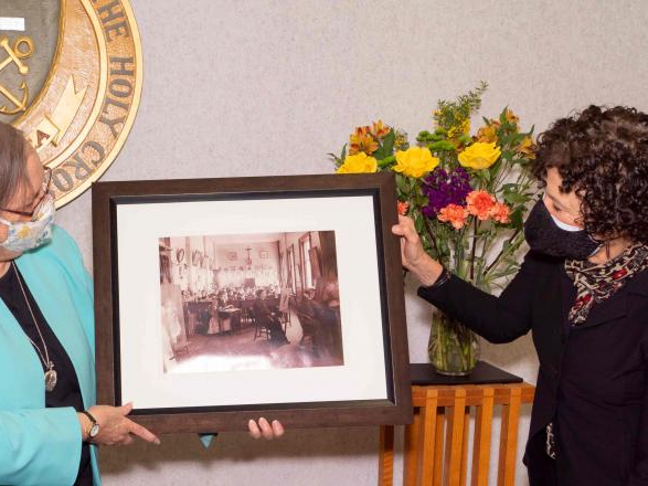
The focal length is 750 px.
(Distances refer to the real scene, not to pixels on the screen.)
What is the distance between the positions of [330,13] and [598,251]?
1.39m

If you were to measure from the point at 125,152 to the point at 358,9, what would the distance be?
37.9 inches

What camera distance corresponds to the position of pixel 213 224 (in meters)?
1.82

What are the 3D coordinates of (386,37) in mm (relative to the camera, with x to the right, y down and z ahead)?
(223, -733, 2699)

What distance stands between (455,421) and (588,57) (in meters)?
1.48

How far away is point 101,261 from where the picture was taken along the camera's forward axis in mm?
1742

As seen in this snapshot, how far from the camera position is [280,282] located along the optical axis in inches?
72.7

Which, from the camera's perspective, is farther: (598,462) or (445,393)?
(445,393)

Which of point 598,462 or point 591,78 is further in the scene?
point 591,78

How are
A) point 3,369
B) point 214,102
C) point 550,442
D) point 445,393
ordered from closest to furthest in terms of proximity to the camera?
point 3,369 < point 550,442 < point 445,393 < point 214,102

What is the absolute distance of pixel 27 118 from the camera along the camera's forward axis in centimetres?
249

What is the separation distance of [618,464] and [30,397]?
51.2 inches

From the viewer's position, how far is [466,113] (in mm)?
2216

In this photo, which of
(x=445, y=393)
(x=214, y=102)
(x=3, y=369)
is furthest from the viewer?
(x=214, y=102)

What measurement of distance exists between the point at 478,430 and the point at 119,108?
1.56 meters

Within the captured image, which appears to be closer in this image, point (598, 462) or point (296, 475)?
point (598, 462)

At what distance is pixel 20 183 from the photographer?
160 centimetres

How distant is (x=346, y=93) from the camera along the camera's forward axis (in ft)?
8.83

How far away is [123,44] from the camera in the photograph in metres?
2.52

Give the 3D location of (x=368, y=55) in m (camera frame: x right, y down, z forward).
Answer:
(0.16, -0.67, 2.69)

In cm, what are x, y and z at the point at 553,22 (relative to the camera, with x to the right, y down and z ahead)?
(84, -80, 280)

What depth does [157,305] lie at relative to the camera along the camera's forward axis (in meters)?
1.78

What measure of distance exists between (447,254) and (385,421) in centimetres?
64
